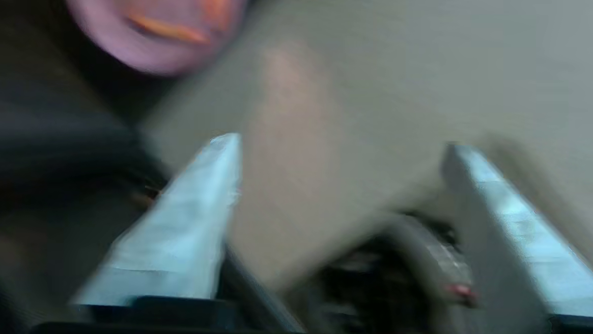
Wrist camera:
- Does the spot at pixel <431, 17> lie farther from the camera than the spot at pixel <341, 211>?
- no
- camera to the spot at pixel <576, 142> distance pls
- 29.2cm
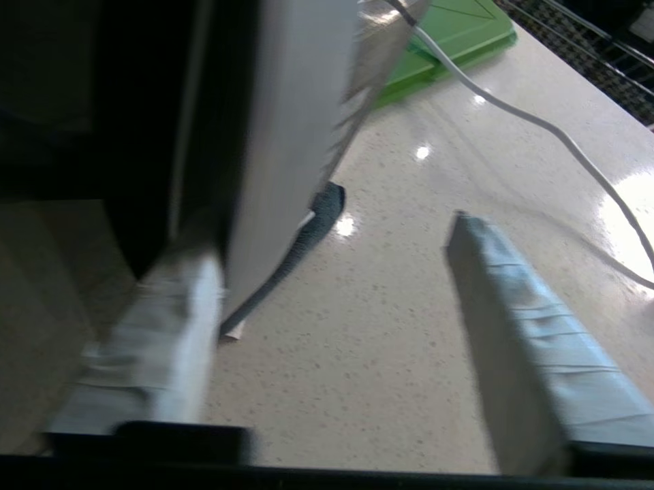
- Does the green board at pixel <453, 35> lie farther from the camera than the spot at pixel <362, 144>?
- yes
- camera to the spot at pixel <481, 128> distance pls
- 46.9cm
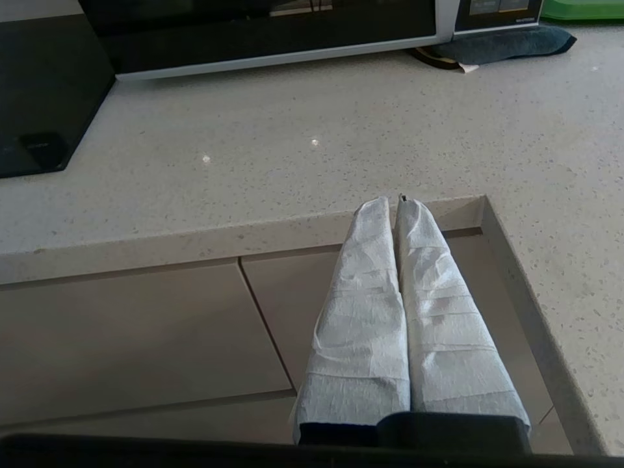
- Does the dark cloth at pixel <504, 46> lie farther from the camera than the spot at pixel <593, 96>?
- yes
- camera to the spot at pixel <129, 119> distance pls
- 48.2cm
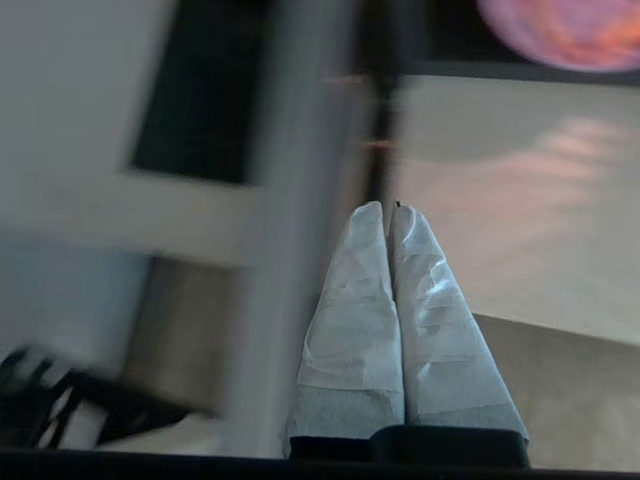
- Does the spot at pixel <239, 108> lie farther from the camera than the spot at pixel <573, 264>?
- yes
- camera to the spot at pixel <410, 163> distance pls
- 48.8cm
